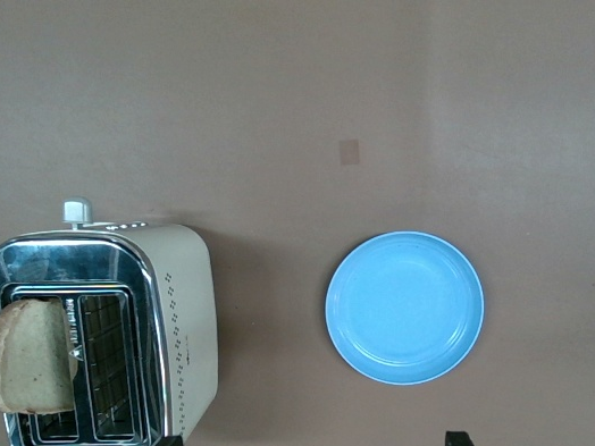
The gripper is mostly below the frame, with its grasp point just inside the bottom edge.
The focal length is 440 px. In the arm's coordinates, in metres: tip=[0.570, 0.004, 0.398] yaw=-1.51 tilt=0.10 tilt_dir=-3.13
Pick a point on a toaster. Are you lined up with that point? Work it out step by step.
Toaster: pixel (183, 318)
Where the gripper would land: (338, 269)
Offset right in the picture ≈ -0.155 m
Offset up in the picture ≈ -0.029 m
Picture right, in the arm's axes = (cos(yaw), sin(yaw)) = (cos(-1.51), sin(-1.51)) = (0.061, -0.998)
Picture up, in the arm's axes = (-sin(yaw), cos(yaw)) = (0.998, 0.061)
Move = offset right × picture right + offset up × picture up = -0.155 × (0.061, -0.998) + (-0.029) × (0.998, 0.061) = (-0.038, 0.153) m
Goal = tip + move = (0.570, 0.004) + (-0.038, 0.153) = (0.532, 0.157) m
Distance to move = √((-0.038)² + 0.153²) = 0.158 m
Lined up (within 0.02 m)? 0.158 ≥ 0.02, so no
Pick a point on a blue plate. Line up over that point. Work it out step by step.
Blue plate: pixel (404, 306)
Where the gripper would land: (338, 269)
Offset right in the picture ≈ 0.084 m
Offset up in the picture ≈ -0.052 m
Picture right, in the arm's axes = (cos(yaw), sin(yaw)) = (cos(-1.51), sin(-1.51)) = (0.061, -0.998)
Picture up, in the arm's axes = (-sin(yaw), cos(yaw)) = (0.998, 0.061)
Move = offset right × picture right + offset up × picture up = 0.084 × (0.061, -0.998) + (-0.052) × (0.998, 0.061) = (-0.047, -0.087) m
Goal = tip + move = (0.570, 0.004) + (-0.047, -0.087) = (0.523, -0.083) m
Distance to move = √((-0.047)² + (-0.087)²) = 0.099 m
Lined up before the move (within 0.02 m)? 0.099 ≥ 0.02, so no
